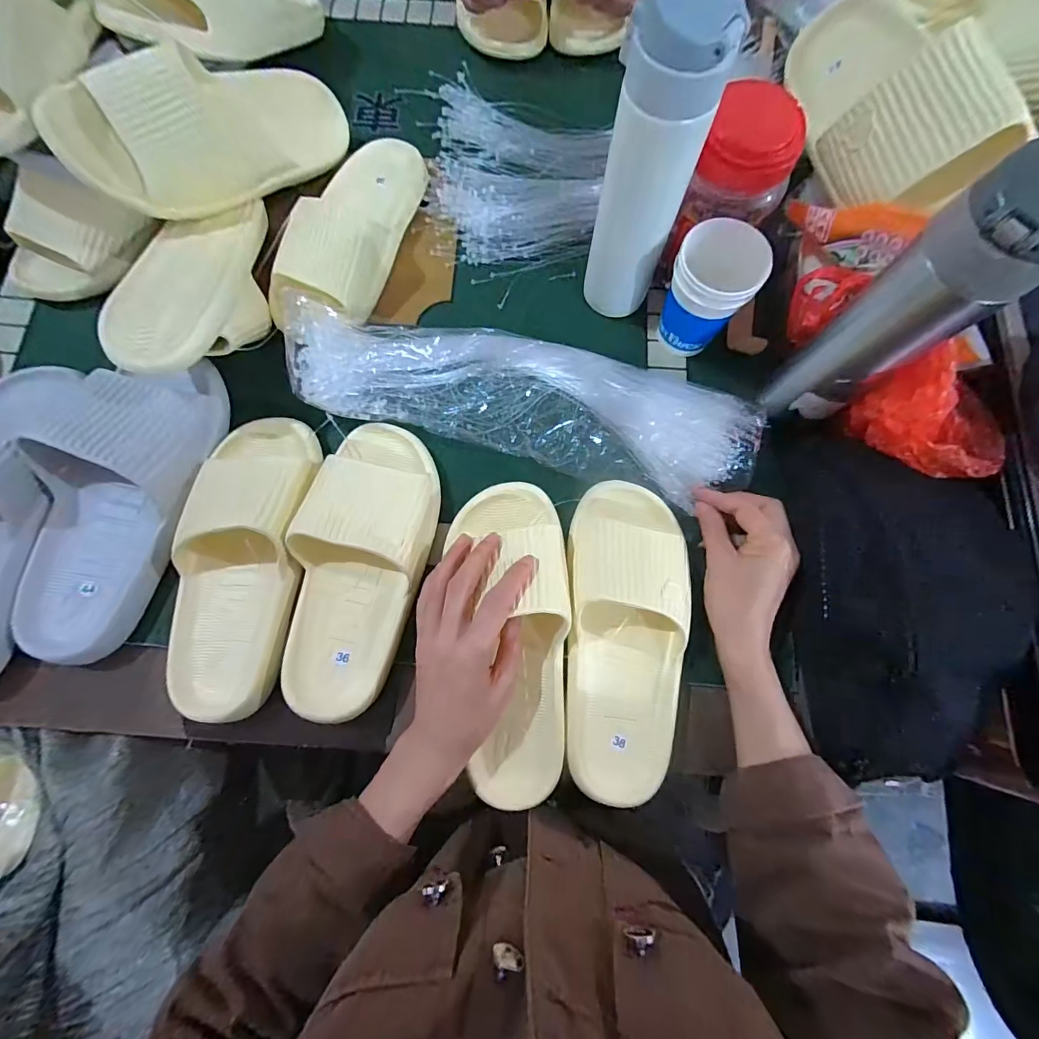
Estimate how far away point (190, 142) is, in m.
0.384
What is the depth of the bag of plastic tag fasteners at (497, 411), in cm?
40.1
